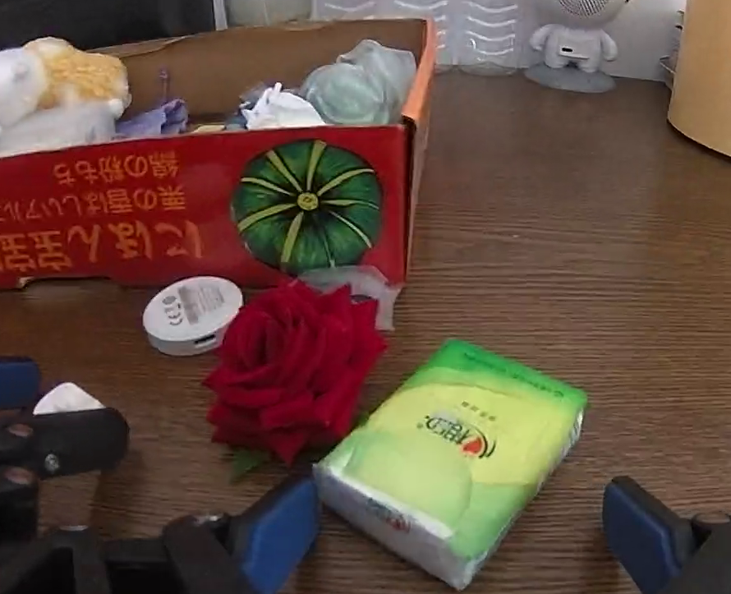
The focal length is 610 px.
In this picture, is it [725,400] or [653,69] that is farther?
[653,69]

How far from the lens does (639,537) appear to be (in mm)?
101

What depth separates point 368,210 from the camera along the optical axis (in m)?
0.219

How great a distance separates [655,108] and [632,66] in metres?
0.102

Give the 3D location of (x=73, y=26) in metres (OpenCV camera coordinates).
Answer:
(-0.261, -0.234, 0.451)

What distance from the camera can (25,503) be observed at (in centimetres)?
10.9

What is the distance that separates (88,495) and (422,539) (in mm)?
108

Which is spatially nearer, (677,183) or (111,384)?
(111,384)

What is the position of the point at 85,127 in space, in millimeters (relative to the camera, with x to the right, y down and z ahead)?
(-181, -108, 350)

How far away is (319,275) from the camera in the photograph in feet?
0.764

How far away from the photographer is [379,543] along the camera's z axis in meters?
0.145

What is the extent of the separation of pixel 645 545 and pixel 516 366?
0.209 feet

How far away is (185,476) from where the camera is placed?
0.565 feet

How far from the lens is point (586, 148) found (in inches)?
14.22

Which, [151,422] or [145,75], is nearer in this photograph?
[151,422]

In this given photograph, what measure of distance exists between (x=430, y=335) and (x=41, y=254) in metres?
0.176

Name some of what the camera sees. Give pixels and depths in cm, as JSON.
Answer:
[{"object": "woodgrain counter", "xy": [708, 284], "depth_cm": 23.5}, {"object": "glossy tissue pack", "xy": [453, 461], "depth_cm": 13.1}]

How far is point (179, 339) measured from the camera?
0.212 m
